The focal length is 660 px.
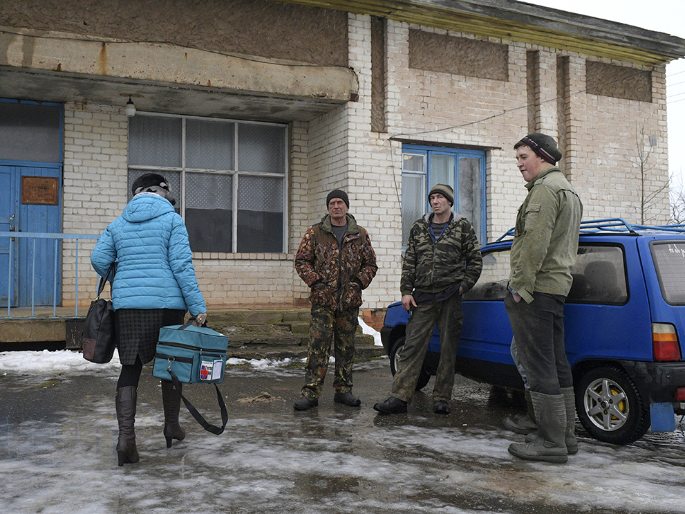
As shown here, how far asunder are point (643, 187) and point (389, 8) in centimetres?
557

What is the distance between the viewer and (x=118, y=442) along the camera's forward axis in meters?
3.91

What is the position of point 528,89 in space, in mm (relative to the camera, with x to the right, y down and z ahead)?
(3100, -2789, 10972)

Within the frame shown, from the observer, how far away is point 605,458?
413 cm

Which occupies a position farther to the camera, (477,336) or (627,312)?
(477,336)

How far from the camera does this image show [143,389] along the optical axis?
6.35 meters

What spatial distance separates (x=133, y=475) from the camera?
372 cm

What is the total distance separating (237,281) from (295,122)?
9.03 feet

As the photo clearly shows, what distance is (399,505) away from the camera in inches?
128

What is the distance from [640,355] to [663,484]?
0.95 m

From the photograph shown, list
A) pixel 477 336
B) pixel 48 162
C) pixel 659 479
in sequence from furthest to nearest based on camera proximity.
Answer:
pixel 48 162 → pixel 477 336 → pixel 659 479

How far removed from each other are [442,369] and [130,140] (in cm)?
650

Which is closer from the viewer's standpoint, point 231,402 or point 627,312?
point 627,312

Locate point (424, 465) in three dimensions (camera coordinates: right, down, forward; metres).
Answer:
(0.49, 1.25, 3.94)

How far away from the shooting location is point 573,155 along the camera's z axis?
435 inches

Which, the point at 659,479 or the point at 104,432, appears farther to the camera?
the point at 104,432

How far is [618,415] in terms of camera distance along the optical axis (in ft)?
14.7

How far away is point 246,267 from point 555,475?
7.21 m

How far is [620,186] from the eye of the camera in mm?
11446

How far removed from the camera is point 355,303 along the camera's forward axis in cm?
578

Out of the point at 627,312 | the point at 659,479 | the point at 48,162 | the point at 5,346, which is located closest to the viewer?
the point at 659,479

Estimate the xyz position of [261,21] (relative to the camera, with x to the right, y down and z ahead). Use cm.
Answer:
(-112, -327, 913)

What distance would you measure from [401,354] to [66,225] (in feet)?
19.9
